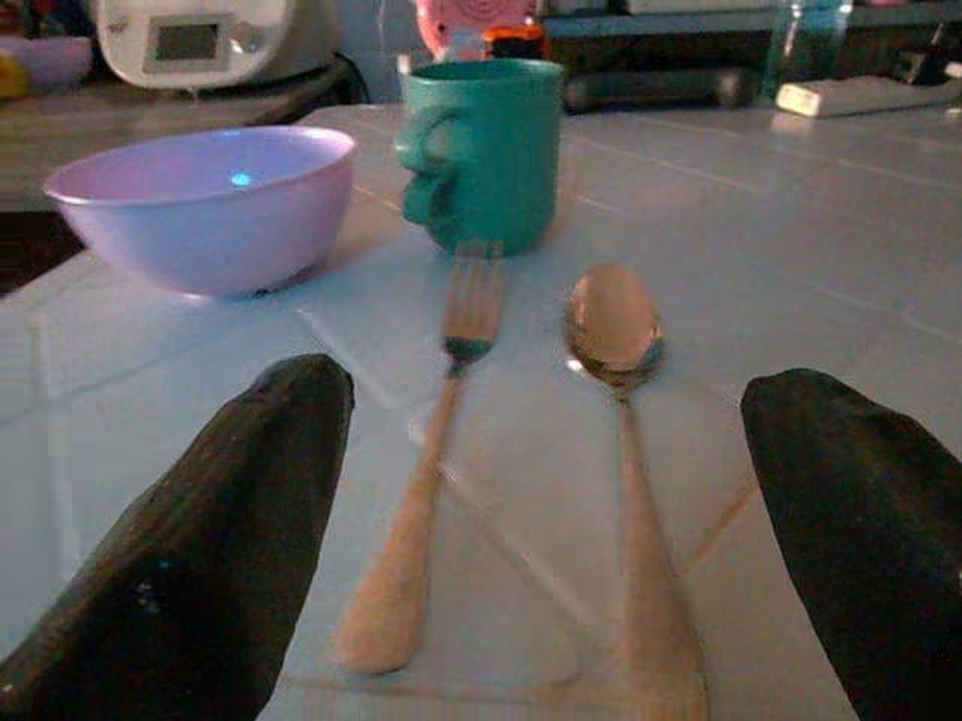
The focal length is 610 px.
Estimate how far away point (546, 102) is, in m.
0.27
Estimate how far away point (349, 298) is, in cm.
29.7
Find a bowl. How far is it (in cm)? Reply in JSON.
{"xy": [215, 211], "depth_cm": 24.3}
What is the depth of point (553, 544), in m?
0.16
